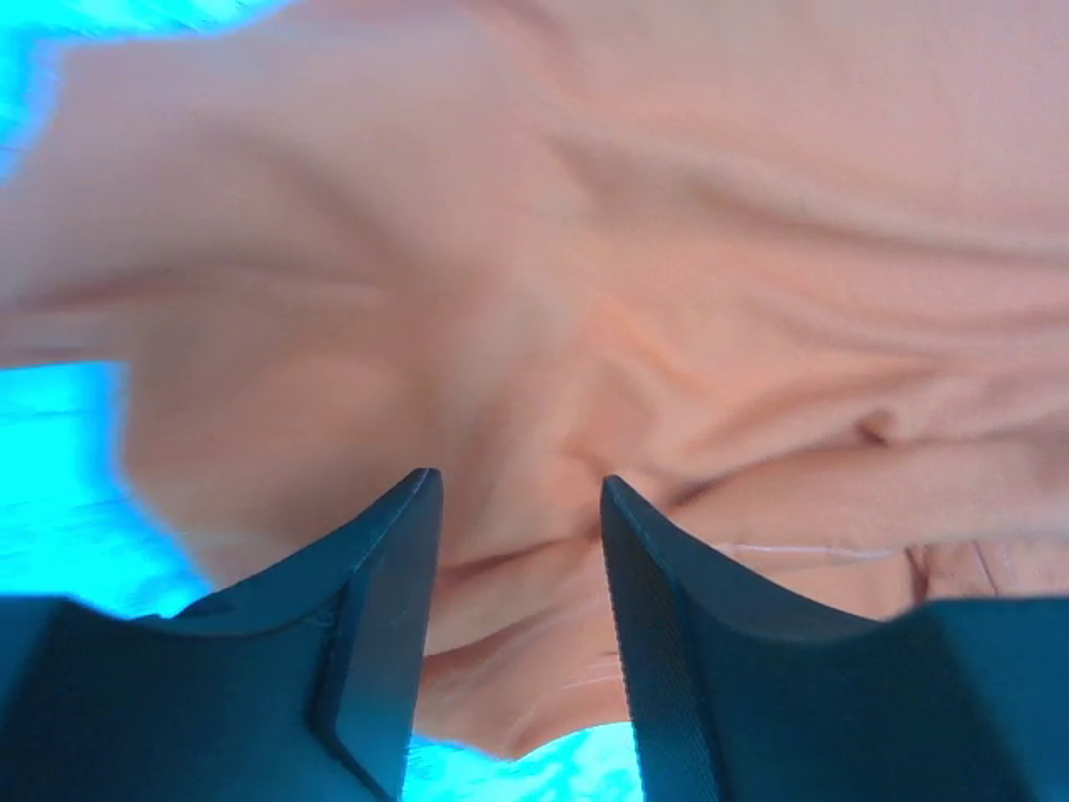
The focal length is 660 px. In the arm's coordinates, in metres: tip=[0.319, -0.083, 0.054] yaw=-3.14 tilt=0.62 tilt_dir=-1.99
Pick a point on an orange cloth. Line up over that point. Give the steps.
Orange cloth: at (729, 254)
Spot straight below the gripper: (474, 423)
Gap right in the image ≈ 0.077 m
Gap up in the image ≈ 0.046 m
Image right, in the arm's axes = (cos(yaw), sin(yaw)) = (cos(-3.14), sin(-3.14)) = (-1.000, -0.002)
Image up, in the arm's axes = (-sin(yaw), cos(yaw)) = (0.002, -1.000)
Move = gap right × image right + gap up × image up = 0.077 × (-1.000, -0.002) + 0.046 × (0.002, -1.000) = (-0.077, -0.046) m
New position = tip + move = (0.319, -0.083) + (-0.077, -0.046) = (0.242, -0.129) m
Length of the move = √((-0.077)² + (-0.046)²) = 0.090 m
Lined up to begin with (within 0.02 m)? 0.090 ≥ 0.02, so no
